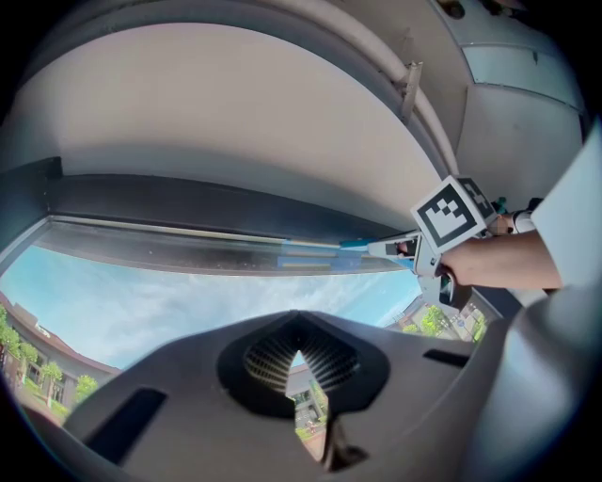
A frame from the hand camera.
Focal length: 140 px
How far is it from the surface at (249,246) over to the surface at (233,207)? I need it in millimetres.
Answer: Straight line: 74 mm.
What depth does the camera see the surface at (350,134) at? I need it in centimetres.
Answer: About 23.7 cm from the camera.
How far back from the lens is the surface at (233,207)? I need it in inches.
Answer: Looks like 9.1 in.
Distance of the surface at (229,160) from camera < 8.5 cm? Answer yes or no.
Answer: No.
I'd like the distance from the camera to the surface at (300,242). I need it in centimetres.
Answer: Depth: 28.8 cm.
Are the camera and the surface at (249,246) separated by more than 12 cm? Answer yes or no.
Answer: Yes.
